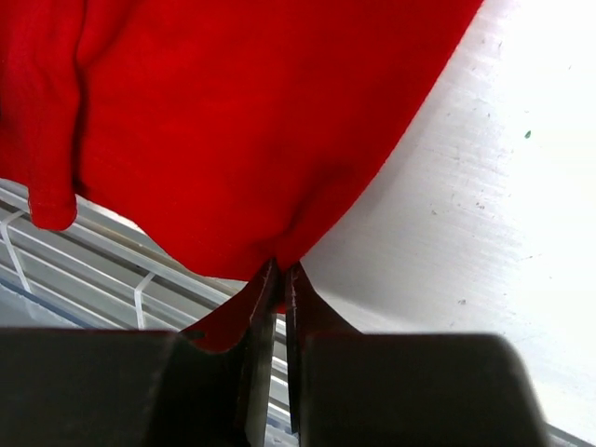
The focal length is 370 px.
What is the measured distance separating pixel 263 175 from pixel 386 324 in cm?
7.9

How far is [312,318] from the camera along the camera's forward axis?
0.089 metres

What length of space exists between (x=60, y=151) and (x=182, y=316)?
0.103 meters

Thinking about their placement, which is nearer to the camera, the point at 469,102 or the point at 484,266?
the point at 469,102

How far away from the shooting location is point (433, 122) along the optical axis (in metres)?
0.102

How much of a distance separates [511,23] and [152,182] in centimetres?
12.8

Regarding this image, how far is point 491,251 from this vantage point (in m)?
0.117

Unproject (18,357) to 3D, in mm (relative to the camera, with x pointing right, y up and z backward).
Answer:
(-25, -12, -33)

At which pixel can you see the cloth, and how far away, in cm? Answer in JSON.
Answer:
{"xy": [252, 122], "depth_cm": 11.8}

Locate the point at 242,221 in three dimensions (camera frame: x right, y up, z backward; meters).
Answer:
(-0.021, 0.003, -0.137)

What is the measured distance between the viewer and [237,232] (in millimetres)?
140

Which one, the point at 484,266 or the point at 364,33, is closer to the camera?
the point at 364,33

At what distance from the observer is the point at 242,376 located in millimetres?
48

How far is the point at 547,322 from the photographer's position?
0.123m

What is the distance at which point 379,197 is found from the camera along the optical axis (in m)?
0.121

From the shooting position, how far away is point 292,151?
11.8 cm

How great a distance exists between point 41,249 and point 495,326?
0.815 ft

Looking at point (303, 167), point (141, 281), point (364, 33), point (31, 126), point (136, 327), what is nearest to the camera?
point (364, 33)
